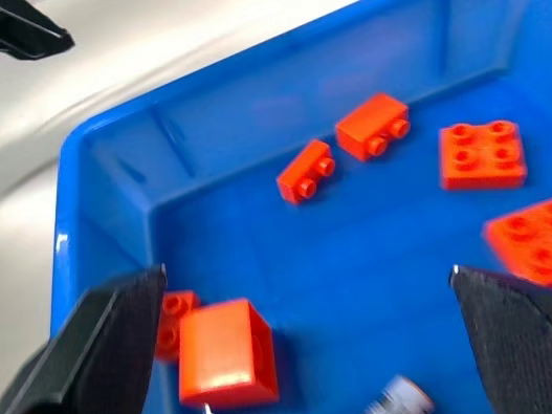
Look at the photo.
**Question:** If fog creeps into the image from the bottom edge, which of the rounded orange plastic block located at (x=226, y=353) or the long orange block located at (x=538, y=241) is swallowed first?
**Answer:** The rounded orange plastic block.

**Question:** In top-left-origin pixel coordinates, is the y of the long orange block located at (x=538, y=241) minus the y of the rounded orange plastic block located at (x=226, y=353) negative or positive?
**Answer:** Negative.

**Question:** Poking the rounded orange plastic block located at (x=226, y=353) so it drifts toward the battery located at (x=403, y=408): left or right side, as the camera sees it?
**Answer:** Left.

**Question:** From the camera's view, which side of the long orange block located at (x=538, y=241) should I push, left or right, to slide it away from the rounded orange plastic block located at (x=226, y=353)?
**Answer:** Left.

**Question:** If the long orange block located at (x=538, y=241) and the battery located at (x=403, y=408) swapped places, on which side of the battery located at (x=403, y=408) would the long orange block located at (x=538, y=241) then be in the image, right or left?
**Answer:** Left.

